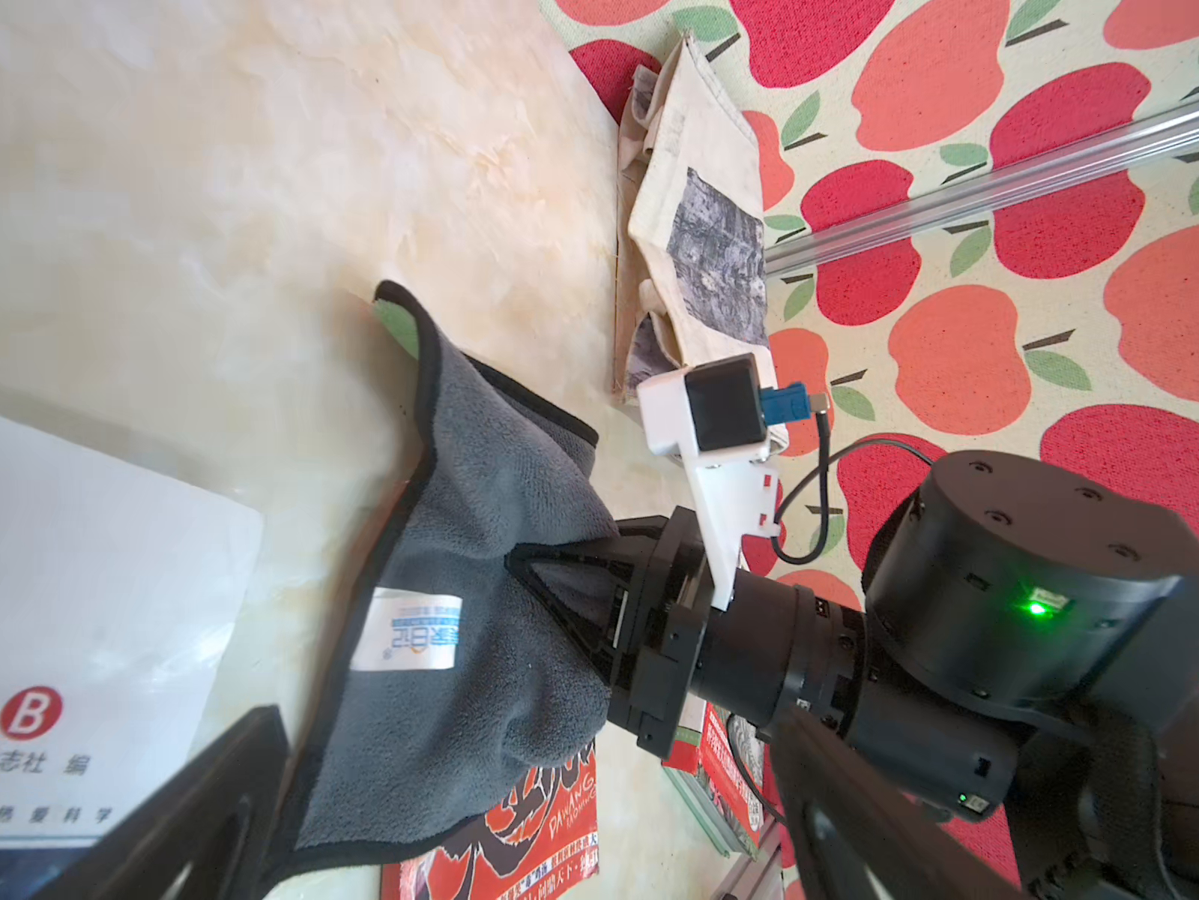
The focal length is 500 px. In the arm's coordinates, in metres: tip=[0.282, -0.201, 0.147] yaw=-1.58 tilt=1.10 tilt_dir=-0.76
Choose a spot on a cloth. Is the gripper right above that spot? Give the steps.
Cloth: pixel (465, 545)
Going straight down, the gripper lands at: (215, 658)
Gap right in the picture ≈ 0.090 m
Gap up in the picture ≈ 0.039 m
Picture right, in the arm's axes = (cos(yaw), sin(yaw)) = (cos(-1.58), sin(-1.58)) = (-0.009, -1.000)
Picture up, in the arm's axes = (-sin(yaw), cos(yaw)) = (1.000, -0.009)
Move = gap right × picture right + gap up × picture up = 0.090 × (-0.009, -1.000) + 0.039 × (1.000, -0.009) = (0.038, -0.090) m
Goal = tip + move = (0.282, -0.201) + (0.038, -0.090) = (0.320, -0.291) m
Length of the move = √(0.038² + (-0.090)²) = 0.098 m
Lined up (within 0.02 m)? 0.098 ≥ 0.02, so no
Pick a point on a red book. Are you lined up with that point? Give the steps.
Red book: pixel (518, 845)
Going straight down, the gripper lands at: (215, 658)
Gap right in the picture ≈ 0.158 m
Gap up in the picture ≈ -0.104 m
Picture right, in the arm's axes = (cos(yaw), sin(yaw)) = (cos(-1.58), sin(-1.58)) = (-0.009, -1.000)
Picture up, in the arm's axes = (-sin(yaw), cos(yaw)) = (1.000, -0.009)
Move = gap right × picture right + gap up × picture up = 0.158 × (-0.009, -1.000) + (-0.104) × (1.000, -0.009) = (-0.105, -0.157) m
Goal = tip + move = (0.282, -0.201) + (-0.105, -0.157) = (0.177, -0.358) m
Length of the move = √((-0.105)² + (-0.157)²) = 0.189 m
Lined up (within 0.02 m)? 0.189 ≥ 0.02, so no
